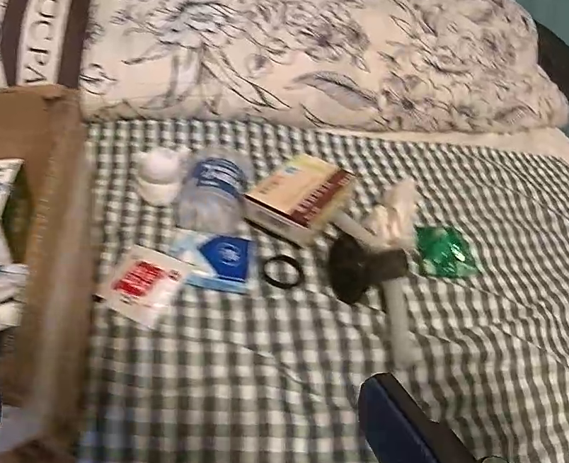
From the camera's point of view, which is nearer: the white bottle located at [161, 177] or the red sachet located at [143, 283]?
The red sachet
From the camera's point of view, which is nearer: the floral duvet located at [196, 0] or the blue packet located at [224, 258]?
The blue packet
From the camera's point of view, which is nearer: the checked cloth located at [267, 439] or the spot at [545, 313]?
The checked cloth located at [267, 439]
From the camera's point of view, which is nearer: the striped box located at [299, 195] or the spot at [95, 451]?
The spot at [95, 451]
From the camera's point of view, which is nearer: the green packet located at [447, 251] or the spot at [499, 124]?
The green packet located at [447, 251]
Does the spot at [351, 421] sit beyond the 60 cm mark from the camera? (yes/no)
No
